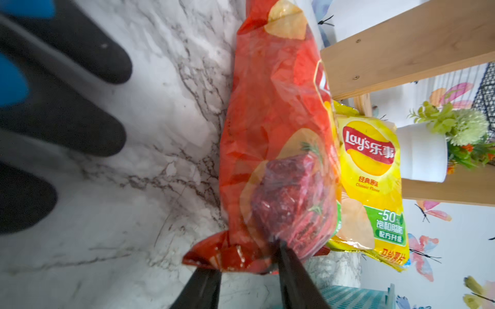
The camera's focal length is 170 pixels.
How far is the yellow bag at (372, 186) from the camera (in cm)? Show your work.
Actual span ≈ 16.2 cm
Edge pixels: (368, 255), (377, 119)
Span in pixels = √((377 - 368)² + (255 - 119)²) = 136 px
Depth = focal length · actual span / span in pixels = 170 · 16.2 / 136 = 20.2 cm
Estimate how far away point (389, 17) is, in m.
0.34
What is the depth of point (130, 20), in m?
0.09
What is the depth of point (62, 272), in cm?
7.1
